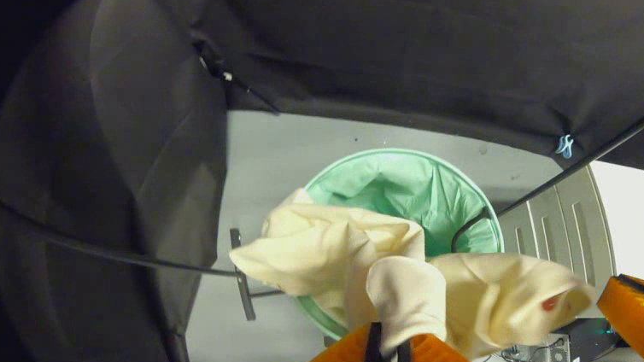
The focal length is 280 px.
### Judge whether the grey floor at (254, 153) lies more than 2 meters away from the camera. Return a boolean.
False

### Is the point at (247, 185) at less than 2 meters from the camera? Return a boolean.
True

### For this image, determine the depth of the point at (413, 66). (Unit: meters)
About 0.829 meters

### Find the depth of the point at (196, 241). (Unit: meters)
About 0.981 meters

